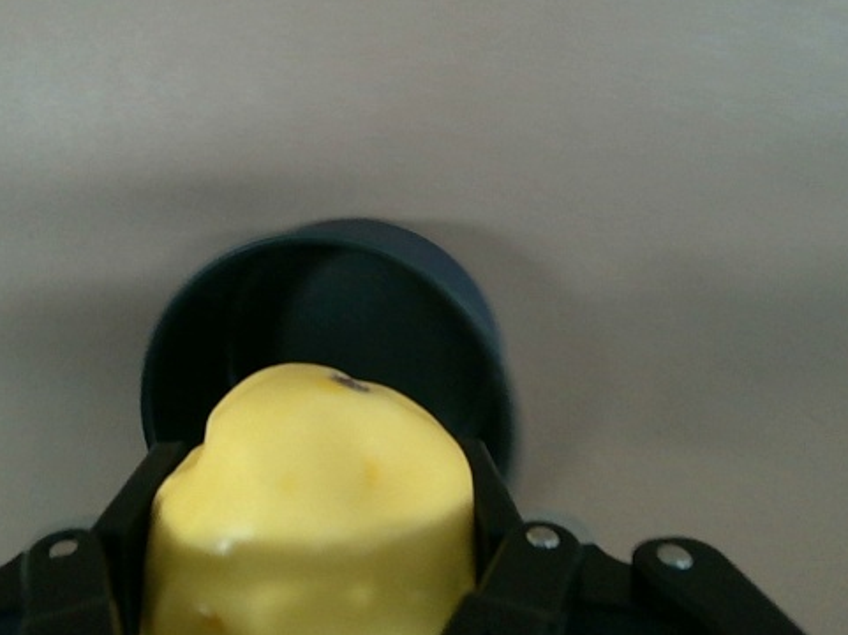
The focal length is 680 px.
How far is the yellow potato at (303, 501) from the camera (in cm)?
13.0
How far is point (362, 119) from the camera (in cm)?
35.8
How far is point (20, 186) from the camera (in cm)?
40.6
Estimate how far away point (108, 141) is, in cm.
39.0
